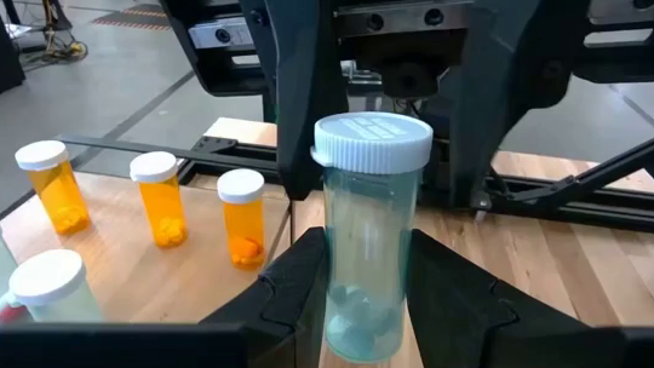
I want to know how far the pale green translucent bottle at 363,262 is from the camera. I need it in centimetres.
Approximately 9.4 cm
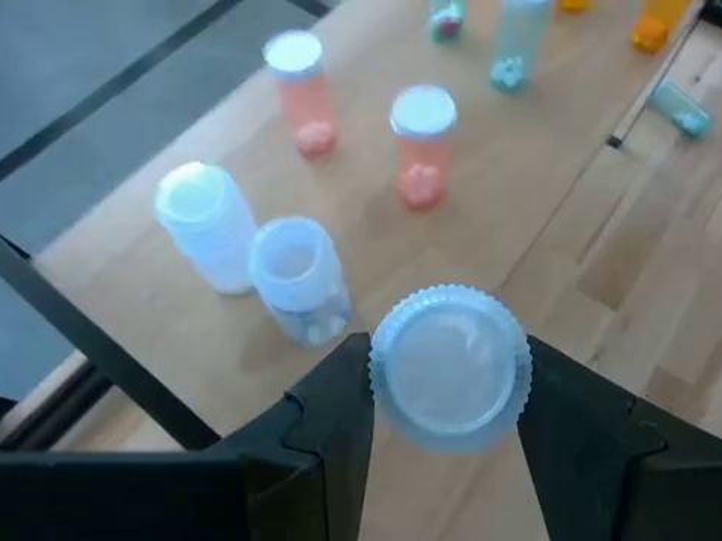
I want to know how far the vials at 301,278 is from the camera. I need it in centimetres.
Approximately 17.4 cm
